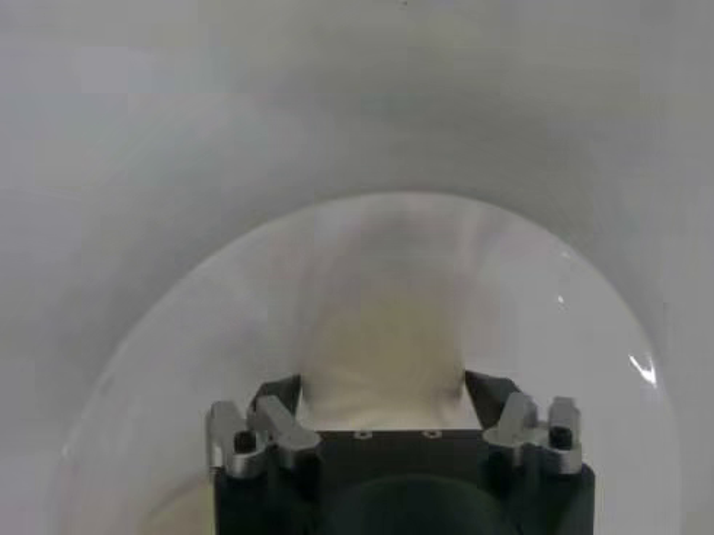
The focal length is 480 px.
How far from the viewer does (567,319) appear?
255 mm

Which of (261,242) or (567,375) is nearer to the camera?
(261,242)

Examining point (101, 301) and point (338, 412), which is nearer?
point (101, 301)

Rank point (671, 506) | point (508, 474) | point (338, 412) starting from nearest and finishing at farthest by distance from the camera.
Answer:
point (508, 474) → point (338, 412) → point (671, 506)

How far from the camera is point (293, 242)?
0.741 feet

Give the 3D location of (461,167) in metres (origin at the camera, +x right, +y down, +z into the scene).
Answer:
(0.053, -0.051, 0.245)

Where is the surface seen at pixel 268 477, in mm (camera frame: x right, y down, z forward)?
(-26, 63, 143)

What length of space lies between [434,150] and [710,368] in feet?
0.71

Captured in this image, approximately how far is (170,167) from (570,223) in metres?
0.20

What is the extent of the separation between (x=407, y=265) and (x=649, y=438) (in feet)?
0.58

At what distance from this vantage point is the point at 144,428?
0.21 meters

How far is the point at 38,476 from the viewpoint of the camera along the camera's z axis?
20.8cm

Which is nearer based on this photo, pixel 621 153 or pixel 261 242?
pixel 261 242

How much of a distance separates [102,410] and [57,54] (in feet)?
0.50

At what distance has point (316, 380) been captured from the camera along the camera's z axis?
9.04 inches

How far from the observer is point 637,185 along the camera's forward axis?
0.27 metres

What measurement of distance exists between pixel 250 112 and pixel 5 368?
5.99 inches

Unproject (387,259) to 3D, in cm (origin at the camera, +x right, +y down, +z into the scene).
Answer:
(1.5, -0.4, 23.3)

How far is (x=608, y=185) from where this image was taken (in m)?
0.27

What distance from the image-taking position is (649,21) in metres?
0.27

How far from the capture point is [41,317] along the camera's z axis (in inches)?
8.12

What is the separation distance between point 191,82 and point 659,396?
30.0 centimetres

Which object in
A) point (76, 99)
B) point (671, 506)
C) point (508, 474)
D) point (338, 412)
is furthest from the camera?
point (671, 506)
